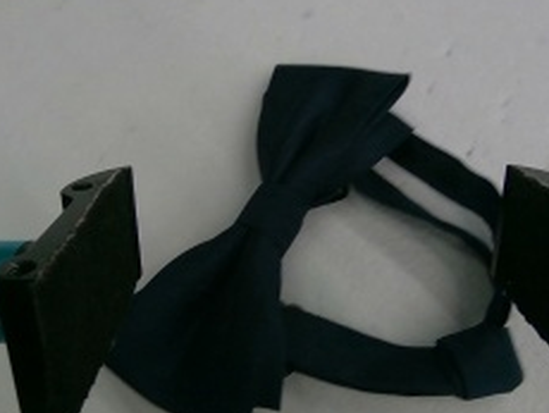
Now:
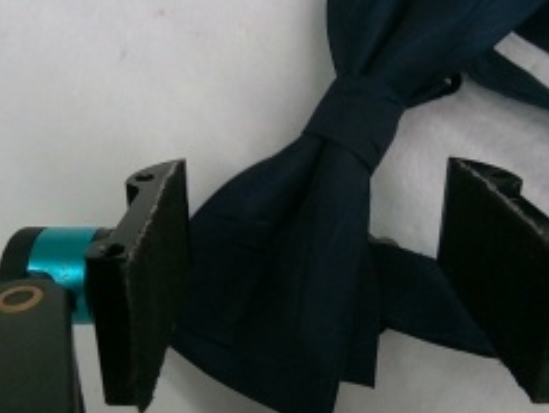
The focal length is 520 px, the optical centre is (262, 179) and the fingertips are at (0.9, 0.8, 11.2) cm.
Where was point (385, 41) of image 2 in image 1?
[296, 161]
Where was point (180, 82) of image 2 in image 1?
[144, 181]
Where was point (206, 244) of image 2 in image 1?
[157, 302]
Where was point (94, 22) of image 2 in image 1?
[79, 133]
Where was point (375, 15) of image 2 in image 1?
[289, 142]
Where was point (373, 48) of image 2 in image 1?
[286, 166]
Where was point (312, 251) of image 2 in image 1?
[238, 309]
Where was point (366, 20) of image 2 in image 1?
[283, 145]
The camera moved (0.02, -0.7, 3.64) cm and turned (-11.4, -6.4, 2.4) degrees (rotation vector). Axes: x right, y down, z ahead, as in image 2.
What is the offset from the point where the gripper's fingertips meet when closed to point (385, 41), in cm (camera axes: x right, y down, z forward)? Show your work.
Match in image 1: (296, 161)
Lens distortion: small
With the camera's turn undone = (296, 161) rotated by (11.4, 6.4, -2.4) degrees = (354, 51)
Parallax in x = 354 - 385 = -31 px
Pixels from centre = 354 - 262 = 92 px
Depth = (focal length * move right - pixels from centre * move ahead) / parallax = (520 * 0.02 - 92 * 3.64) / (-31) = (10.4 - 334.88) / (-31) = -324.48 / (-31) = 10.5 cm
Right of the camera = (x - centre x) * depth / focal length = (385 - 262) * 10.5 / 520 = 2.5 cm
Down from the camera = (y - centre y) * depth / focal length = (41 - 179) * 10.5 / 520 = -2.8 cm
Offset = (right, down, depth) - fingertips = (2.5, -2.8, 10.5) - (0.9, 0.8, 11.2) = (1.6, -3.6, -0.7) cm
Between the fingers? no
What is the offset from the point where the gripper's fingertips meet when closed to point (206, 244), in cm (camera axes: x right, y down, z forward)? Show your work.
Match in image 1: (157, 302)
Lens distortion: small
With the camera's turn undone = (157, 302) rotated by (11.4, 6.4, -2.4) degrees = (221, 198)
Parallax in y = 198 - 244 = -46 px
Pixels from centre = 198 - 179 = 19 px
Depth = (focal length * move down - pixels from centre * move ahead) / parallax = (520 * (-0.7) - 19 * 3.64) / (-46) = (-364 - 69.16) / (-46) = -433.16 / (-46) = 9.4 cm
Right of the camera = (x - centre x) * depth / focal length = (206 - 262) * 9.4 / 520 = -1.0 cm
Down from the camera = (y - centre y) * depth / focal length = (244 - 179) * 9.4 / 520 = 1.2 cm
Offset = (right, down, depth) - fingertips = (-1.0, 1.2, 9.4) - (0.9, 0.8, 11.2) = (-1.9, 0.4, -1.8) cm
Between the fingers? yes
